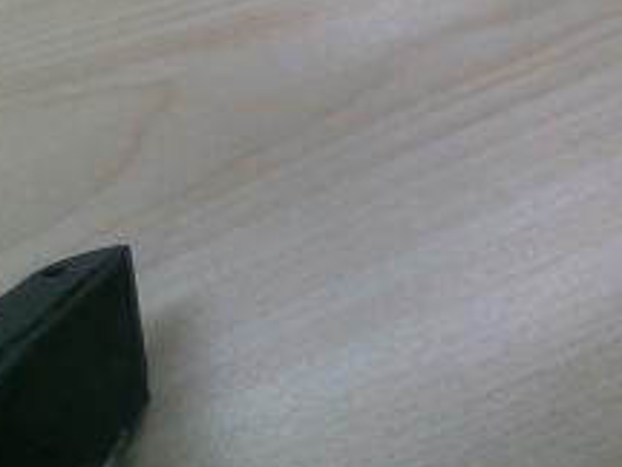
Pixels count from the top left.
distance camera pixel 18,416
64 mm
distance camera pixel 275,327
107 mm
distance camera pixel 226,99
128 mm
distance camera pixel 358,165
118 mm
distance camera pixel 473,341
101 mm
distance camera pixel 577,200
110 mm
